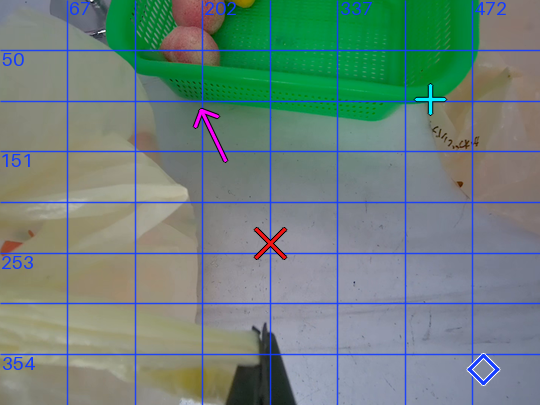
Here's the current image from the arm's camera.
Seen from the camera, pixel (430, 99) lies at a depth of 23.4 cm.
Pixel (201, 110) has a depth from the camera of 35.4 cm.
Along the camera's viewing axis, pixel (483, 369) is 25.8 cm out.
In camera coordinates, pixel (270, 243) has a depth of 30.1 cm.
